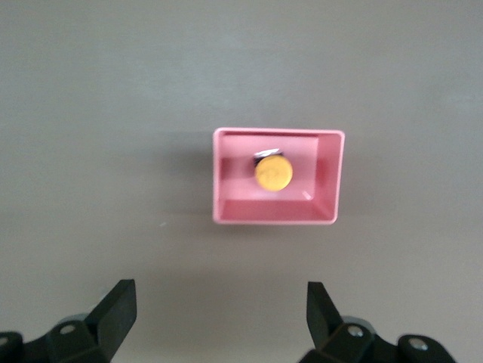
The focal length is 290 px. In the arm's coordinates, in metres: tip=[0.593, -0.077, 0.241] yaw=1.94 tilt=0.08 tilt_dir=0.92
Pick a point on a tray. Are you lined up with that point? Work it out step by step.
Tray: at (227, 212)
Spot straight below the gripper: (226, 194)
Gap right in the picture ≈ 0.001 m
Gap up in the picture ≈ -0.015 m
Picture right, in the arm's axes = (cos(yaw), sin(yaw)) = (cos(1.94), sin(1.94)) = (-0.361, 0.933)
Picture up, in the arm's axes = (-sin(yaw), cos(yaw)) = (-0.933, -0.361)
Move = gap right × picture right + gap up × picture up = 0.001 × (-0.361, 0.933) + (-0.015) × (-0.933, -0.361) = (0.014, 0.006) m
Goal = tip + move = (0.593, -0.077) + (0.014, 0.006) = (0.607, -0.071) m
Distance to move = √(0.014² + 0.006²) = 0.015 m
Lined up (within 0.02 m)? 0.015 < 0.02, so yes
